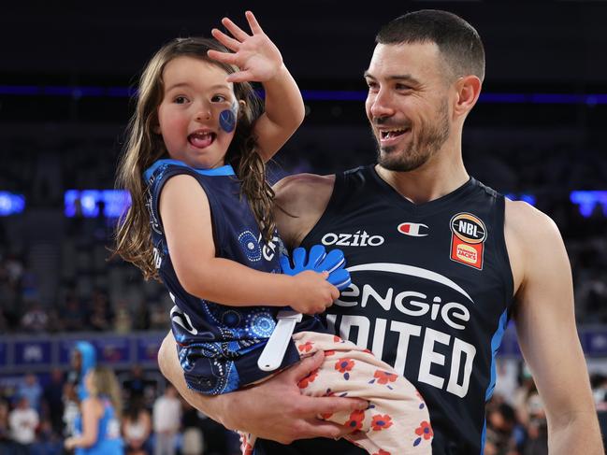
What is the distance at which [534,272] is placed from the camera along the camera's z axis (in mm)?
2252

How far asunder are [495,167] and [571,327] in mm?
16668

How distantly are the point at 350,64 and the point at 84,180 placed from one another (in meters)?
5.46

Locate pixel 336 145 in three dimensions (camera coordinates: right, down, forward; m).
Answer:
(0.66, -1.65, 18.52)

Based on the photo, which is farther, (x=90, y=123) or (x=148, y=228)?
(x=90, y=123)

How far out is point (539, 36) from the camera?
16.7 metres

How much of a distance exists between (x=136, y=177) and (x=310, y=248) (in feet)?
1.47

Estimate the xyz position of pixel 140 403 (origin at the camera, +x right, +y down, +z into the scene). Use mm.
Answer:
(-1723, 1862, 9750)

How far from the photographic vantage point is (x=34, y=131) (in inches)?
716

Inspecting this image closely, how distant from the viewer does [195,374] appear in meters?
2.00

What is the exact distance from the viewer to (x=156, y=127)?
6.97 ft

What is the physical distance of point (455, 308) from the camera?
2.15 m

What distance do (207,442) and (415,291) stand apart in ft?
27.0

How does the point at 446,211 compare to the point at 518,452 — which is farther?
the point at 518,452

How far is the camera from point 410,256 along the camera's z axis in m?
2.21

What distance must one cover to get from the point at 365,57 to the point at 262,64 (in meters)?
14.9

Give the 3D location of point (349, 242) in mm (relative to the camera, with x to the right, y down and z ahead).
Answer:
(112, 37, 2250)

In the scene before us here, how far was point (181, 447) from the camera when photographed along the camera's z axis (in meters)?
10.2

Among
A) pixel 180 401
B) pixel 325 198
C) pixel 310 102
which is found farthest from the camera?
pixel 310 102

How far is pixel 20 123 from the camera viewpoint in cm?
1811

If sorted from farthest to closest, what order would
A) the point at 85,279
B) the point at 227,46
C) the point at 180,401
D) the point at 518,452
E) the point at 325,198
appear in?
the point at 85,279, the point at 180,401, the point at 518,452, the point at 325,198, the point at 227,46

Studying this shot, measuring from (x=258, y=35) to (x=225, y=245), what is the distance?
0.48 meters

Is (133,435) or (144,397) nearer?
(133,435)
